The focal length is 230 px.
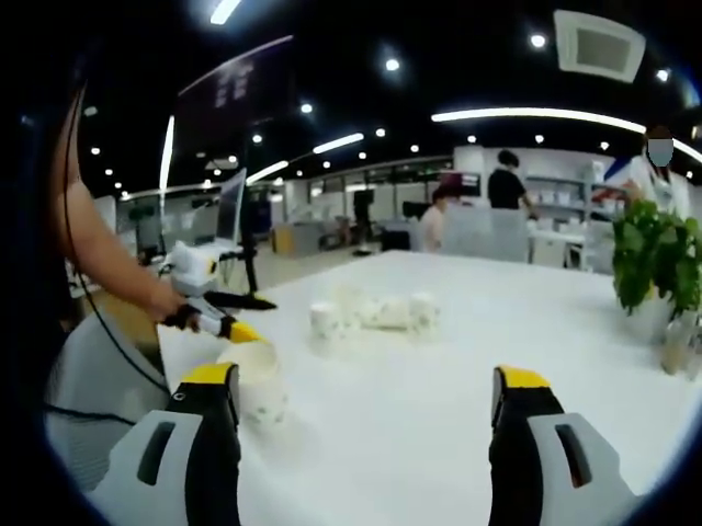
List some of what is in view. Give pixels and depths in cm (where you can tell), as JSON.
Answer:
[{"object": "single cup", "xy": [258, 391], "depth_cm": 17.9}, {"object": "group", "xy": [376, 312], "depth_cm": 44.1}, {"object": "plant", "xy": [658, 258]}]

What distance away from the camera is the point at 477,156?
4.338 m

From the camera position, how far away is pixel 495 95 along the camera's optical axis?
233.6 cm

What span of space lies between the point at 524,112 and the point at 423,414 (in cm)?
385.2

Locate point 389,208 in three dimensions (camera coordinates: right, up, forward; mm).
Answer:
(621, 1312, 5148)

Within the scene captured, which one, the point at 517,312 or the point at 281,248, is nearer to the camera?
the point at 517,312

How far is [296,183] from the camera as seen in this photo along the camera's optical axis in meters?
5.084

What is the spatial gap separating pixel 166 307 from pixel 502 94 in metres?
4.019

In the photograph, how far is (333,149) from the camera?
16.264ft

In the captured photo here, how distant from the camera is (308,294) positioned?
2.233 feet

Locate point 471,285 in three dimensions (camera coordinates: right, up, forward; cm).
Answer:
(34.5, -6.0, 68.4)

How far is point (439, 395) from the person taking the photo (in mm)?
262

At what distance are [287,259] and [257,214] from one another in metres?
1.411

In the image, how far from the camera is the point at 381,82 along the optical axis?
250.6 centimetres

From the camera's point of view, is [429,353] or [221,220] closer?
[429,353]

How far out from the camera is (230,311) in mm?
374

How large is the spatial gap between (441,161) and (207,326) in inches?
222.99

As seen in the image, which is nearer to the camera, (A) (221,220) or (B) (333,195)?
(A) (221,220)
